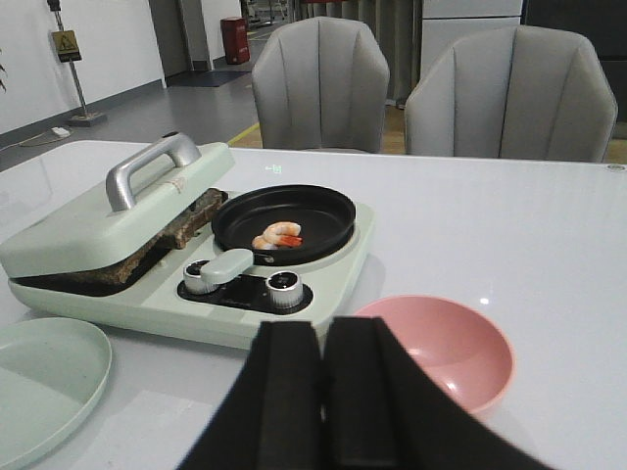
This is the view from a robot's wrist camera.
[request] depth of the curled orange-pink shrimp at pixel (277, 234)
(in cm) Digits only.
[reply] 52.6
[request] Farther one, the spot at (334, 118) or the spot at (470, 115)?
[reply] spot at (334, 118)
[request] Estimate how far from the lens the spot at (340, 245) is. (in cm) Digits only.
[reply] 50.2
[request] Distance of the spot at (125, 249) from the lens in cm? Digits only.
[reply] 43.8
[request] Depth-wise, the spot at (459, 142) or the spot at (531, 258): which comes first?
[reply] spot at (531, 258)
[request] From where this photo was taken, how far away is the spot at (476, 358) in cm? Digits only.
[reply] 39.1
